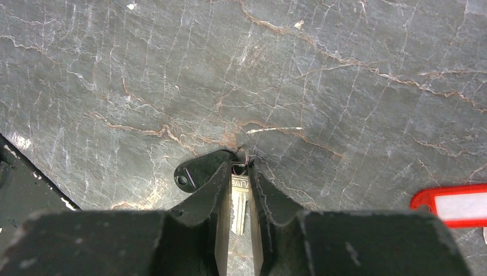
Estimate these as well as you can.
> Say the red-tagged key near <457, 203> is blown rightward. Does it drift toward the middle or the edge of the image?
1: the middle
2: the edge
2
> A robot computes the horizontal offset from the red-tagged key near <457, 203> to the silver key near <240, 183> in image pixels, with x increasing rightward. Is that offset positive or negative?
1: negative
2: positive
1
